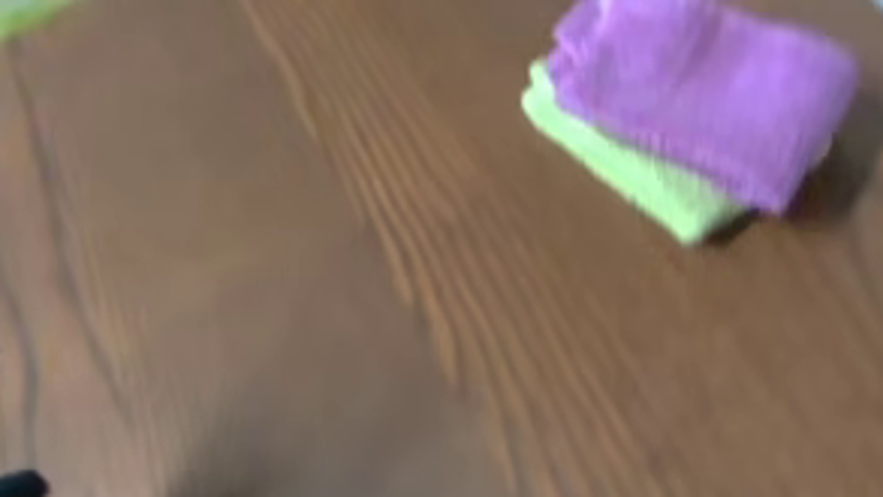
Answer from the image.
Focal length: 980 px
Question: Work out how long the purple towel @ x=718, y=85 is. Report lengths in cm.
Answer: 16.0

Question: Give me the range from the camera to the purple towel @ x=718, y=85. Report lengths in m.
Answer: 0.526

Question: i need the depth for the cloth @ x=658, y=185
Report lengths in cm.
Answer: 54.8

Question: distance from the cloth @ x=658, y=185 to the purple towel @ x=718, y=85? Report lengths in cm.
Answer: 6.2

